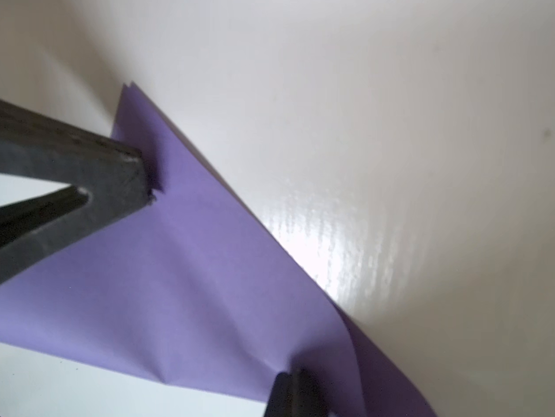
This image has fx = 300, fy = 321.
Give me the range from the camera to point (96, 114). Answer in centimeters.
Somewhere near 10 centimeters.
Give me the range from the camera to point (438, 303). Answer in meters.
Around 0.07 meters.
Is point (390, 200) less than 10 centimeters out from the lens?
Yes
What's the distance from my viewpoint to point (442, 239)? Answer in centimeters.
Somewhere near 6 centimeters.
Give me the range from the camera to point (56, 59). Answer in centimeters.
Estimated at 10 centimeters.
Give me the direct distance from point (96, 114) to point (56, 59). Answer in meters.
Just about 0.02 meters.
